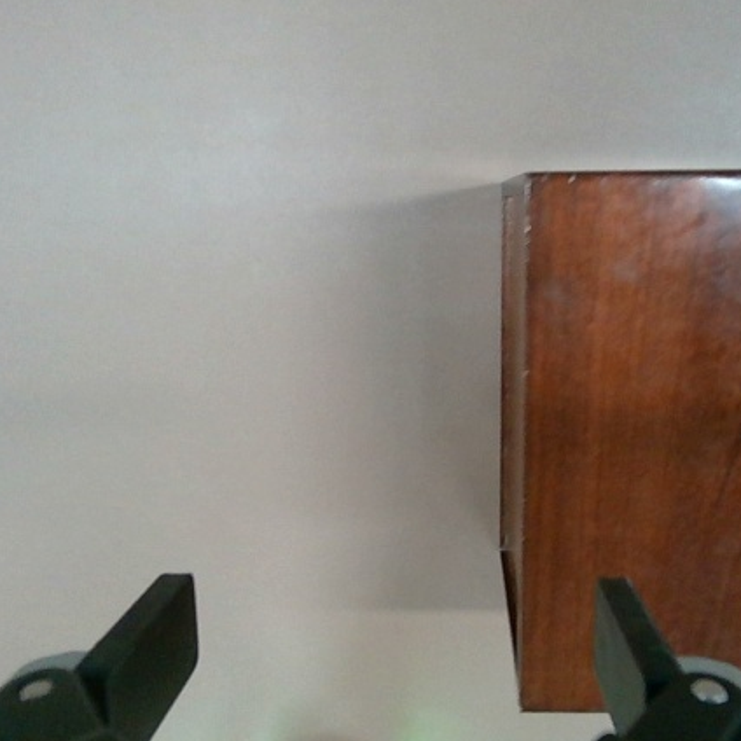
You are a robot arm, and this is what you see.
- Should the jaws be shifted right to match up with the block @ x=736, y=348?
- yes
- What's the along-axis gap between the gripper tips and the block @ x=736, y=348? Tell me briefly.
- Along the tool axis, the block @ x=736, y=348 sits beyond the tool tip by 23.3 centimeters.
